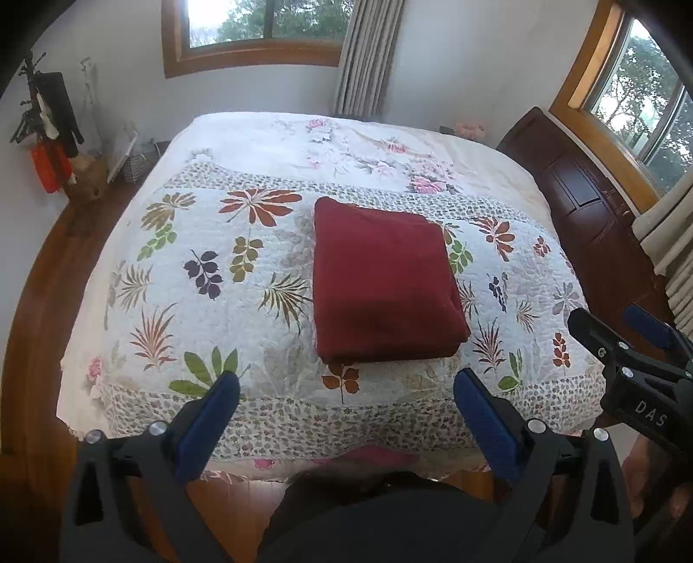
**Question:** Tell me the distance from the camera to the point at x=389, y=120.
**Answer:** 1.87 meters

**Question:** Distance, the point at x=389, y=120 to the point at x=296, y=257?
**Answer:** 2.03 meters

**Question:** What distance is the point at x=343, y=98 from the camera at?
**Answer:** 1.61 meters

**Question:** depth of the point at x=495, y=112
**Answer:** 1.62 meters

